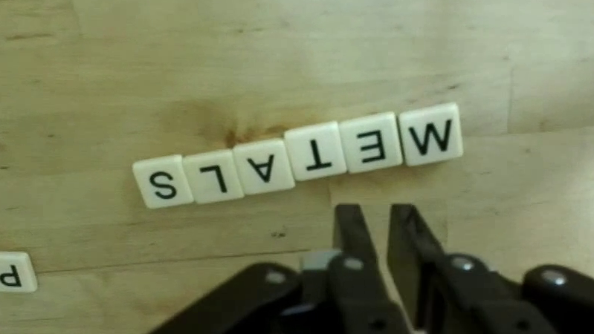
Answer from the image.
Taking depth into account, the surface at (284, 134) and the surface at (553, 168) are 93 mm apart.
The distance of the surface at (173, 308) from the surface at (352, 142) is about 108 mm.
The camera is separated from the surface at (592, 85) by 178 mm.
